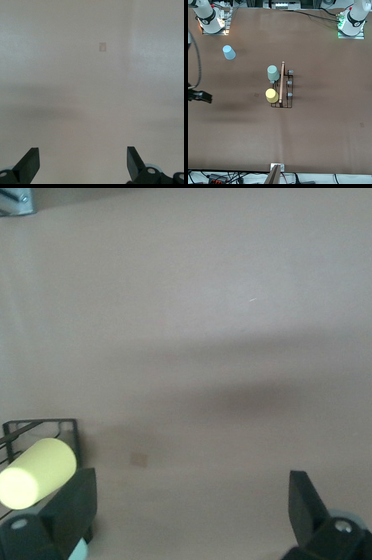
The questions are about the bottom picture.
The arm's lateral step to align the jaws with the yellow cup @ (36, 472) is 23 cm left.
